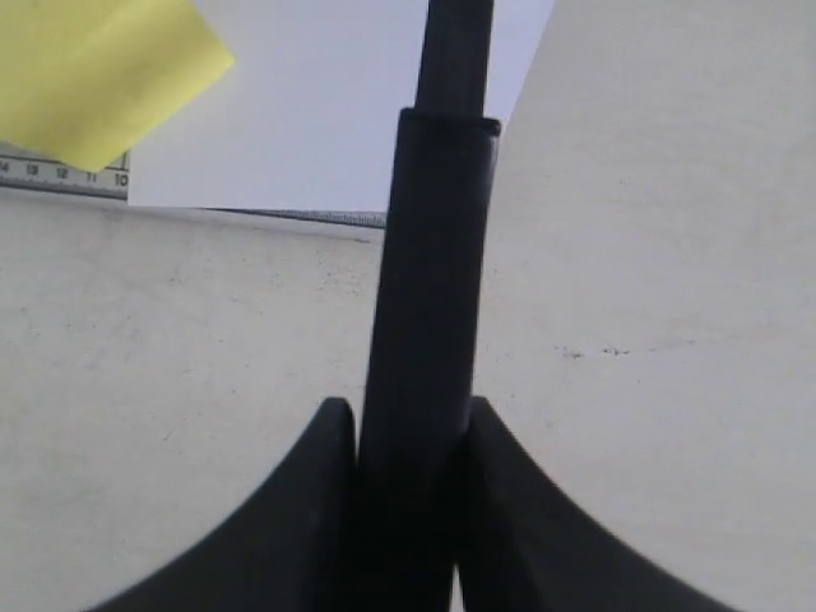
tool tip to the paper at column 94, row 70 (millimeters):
132
